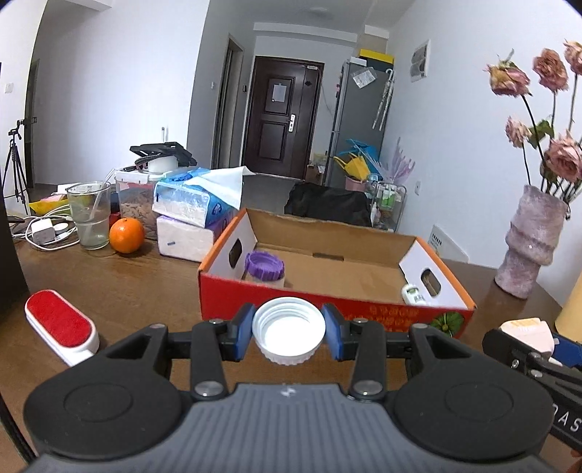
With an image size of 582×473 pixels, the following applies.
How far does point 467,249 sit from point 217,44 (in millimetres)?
3156

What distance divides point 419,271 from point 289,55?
4720 mm

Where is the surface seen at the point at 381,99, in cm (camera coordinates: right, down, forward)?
(101.4, -158.1, 260.0)

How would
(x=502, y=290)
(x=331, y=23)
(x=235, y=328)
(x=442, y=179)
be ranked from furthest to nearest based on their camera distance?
(x=331, y=23) > (x=442, y=179) > (x=502, y=290) > (x=235, y=328)

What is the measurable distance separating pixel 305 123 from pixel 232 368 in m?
4.688

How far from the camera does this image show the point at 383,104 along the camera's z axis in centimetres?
261.4

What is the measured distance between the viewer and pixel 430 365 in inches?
2.65

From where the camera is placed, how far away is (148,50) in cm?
203.3

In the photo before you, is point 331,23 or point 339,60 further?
point 339,60

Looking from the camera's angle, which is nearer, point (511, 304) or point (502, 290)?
point (511, 304)

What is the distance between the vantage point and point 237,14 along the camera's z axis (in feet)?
8.709

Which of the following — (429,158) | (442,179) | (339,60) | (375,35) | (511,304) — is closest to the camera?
(511,304)

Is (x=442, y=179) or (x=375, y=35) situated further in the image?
(x=375, y=35)

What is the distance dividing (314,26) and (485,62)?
143.37 inches

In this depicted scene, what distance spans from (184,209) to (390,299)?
0.350 m

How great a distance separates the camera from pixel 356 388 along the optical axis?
60mm

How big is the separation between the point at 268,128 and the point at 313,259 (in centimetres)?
446.2

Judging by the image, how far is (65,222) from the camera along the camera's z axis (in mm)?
463

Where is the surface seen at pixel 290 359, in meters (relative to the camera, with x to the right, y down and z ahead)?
(0.000, 0.060, 0.131)

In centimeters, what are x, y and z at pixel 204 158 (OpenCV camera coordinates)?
(-103.4, -101.2, 307.3)

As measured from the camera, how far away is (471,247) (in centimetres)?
105.9

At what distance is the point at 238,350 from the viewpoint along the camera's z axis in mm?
100

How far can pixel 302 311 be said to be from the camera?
15.3cm
